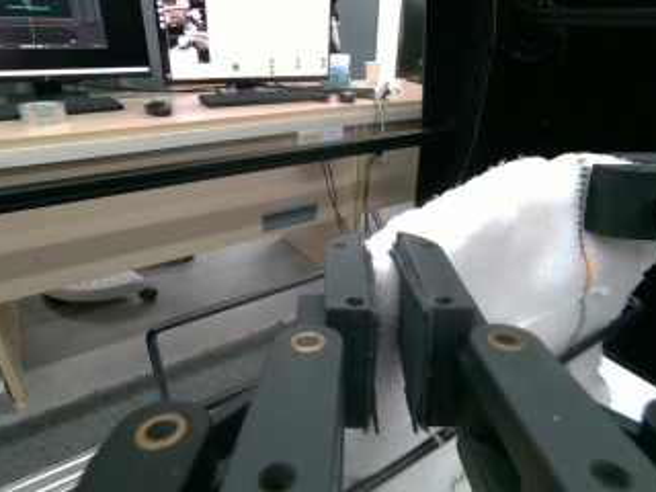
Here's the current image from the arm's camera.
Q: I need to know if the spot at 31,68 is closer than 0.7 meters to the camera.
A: no
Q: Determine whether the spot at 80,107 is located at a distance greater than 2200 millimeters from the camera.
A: no
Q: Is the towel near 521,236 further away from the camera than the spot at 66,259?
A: no
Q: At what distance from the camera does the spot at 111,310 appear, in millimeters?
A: about 1665 millimeters
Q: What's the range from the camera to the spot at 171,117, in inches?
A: about 49.1 inches
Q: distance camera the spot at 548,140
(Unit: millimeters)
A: about 1351 millimeters
